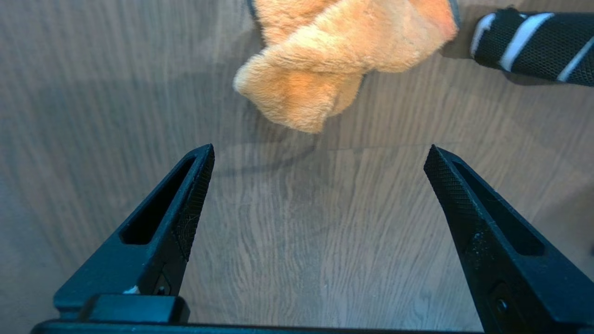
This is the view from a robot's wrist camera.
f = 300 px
If I'm looking through this camera, how far away is the surface at (463, 125), in centimetres? A rough figure will do. Reply in plain English.
Answer:
From the look of it, the surface at (463, 125) is 27 centimetres from the camera.
Which lies at a shorter distance from the camera: the surface at (384, 183) or the surface at (409, 54)? Reply in plain English.
Answer:
In the depth comparison of the surface at (384, 183) and the surface at (409, 54), the closer one is the surface at (409, 54).
how far away is the surface at (409, 54) from the surface at (115, 155)
In centimetres, please. A rough figure will do. Reply in plain English.
Answer:
Straight-line distance, the surface at (115, 155) to the surface at (409, 54): 23 centimetres.
Distance from camera to the surface at (519, 63): does it exceed 31 centimetres?
Answer:
nope
Estimate, in the real 3D scene, the distance from the surface at (519, 63) to the surface at (225, 63). In centimetres, please. A rough figure will do. Reply in plain English.
Answer:
The distance separating the surface at (519, 63) and the surface at (225, 63) is roughly 19 centimetres.
Need depth of the surface at (115, 155) from the camera. In centimetres, please. A rough figure will do. Reply in plain English.
Answer:
The distance from the camera to the surface at (115, 155) comes out to 24 centimetres.
